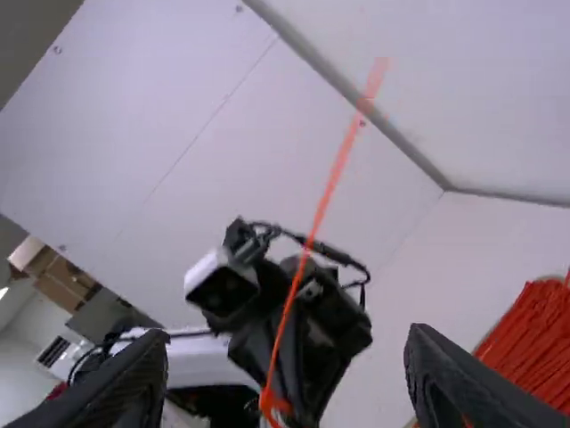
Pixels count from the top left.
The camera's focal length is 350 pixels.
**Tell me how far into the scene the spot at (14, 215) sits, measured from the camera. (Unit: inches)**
33.4

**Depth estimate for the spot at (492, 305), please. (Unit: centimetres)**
59.6

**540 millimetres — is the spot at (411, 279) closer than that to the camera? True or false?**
False

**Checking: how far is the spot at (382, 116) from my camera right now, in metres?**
0.918

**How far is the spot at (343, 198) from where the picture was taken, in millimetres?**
941

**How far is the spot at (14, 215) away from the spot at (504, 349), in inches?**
41.9

